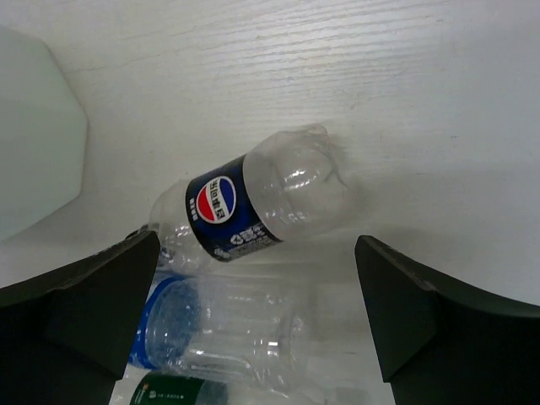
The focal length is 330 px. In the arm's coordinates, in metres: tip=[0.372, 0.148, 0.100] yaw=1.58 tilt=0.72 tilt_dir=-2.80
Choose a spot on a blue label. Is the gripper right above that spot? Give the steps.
Blue label: at (228, 227)
Going straight down, the gripper lands at: (273, 227)
Gap right in the image ≈ -0.024 m
Gap up in the image ≈ -0.001 m
Image right, in the arm's axes = (cos(yaw), sin(yaw)) = (cos(1.58), sin(1.58)) = (-0.009, 1.000)
Image up, in the arm's axes = (-sin(yaw), cos(yaw)) = (-1.000, -0.009)
Move = gap right · image right + gap up · image up = -0.024 · (-0.009, 1.000) + (-0.001) · (-1.000, -0.009) = (0.001, -0.024) m
Target = tip + move = (0.372, 0.148) + (0.001, -0.024) = (0.373, 0.124) m
Distance to move = √(0.001² + (-0.024)²) = 0.024 m
Lined up (within 0.02 m)? 0.024 ≥ 0.02, so no
